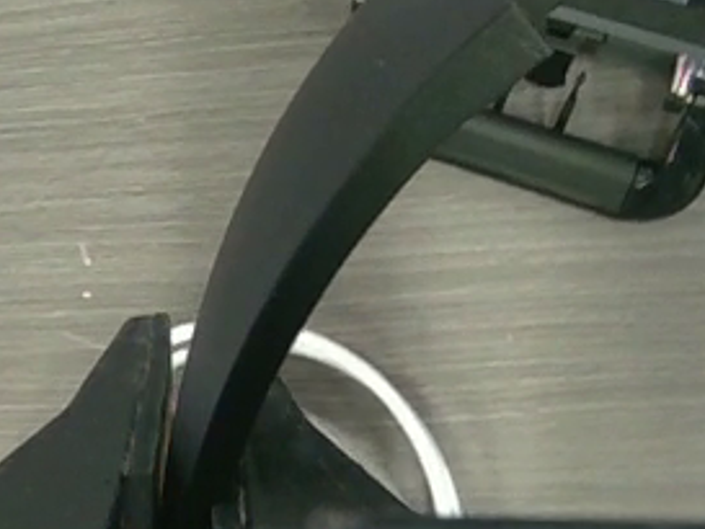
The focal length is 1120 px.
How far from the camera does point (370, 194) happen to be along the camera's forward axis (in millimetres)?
83

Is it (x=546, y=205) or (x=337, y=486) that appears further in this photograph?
(x=546, y=205)

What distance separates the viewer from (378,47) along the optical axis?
0.087 metres

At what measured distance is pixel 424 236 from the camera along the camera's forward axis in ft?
1.536

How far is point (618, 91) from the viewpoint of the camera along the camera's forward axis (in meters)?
0.457

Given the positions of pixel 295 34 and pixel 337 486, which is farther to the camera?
pixel 295 34

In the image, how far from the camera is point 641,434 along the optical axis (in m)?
0.458

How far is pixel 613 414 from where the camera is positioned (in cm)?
45.9

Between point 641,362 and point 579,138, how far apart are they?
9.2 centimetres

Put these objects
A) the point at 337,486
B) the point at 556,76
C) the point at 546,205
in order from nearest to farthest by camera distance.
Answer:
the point at 337,486 < the point at 556,76 < the point at 546,205

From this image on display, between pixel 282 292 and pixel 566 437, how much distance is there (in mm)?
390

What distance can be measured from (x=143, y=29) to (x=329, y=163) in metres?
0.417

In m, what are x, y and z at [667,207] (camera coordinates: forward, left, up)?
(0.445, -0.118, 0.022)

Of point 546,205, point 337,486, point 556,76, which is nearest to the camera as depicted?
point 337,486

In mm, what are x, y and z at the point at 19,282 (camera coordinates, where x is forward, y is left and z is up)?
(477, 147, -8)

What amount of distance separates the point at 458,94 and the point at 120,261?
409 mm

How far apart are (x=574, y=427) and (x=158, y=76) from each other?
0.226 metres

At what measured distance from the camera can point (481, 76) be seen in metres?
0.080

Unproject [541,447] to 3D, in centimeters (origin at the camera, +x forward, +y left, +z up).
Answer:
(46.0, -7.3, -7.2)

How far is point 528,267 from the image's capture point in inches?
18.29

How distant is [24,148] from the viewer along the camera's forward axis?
48.1cm

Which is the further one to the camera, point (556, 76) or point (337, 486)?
point (556, 76)
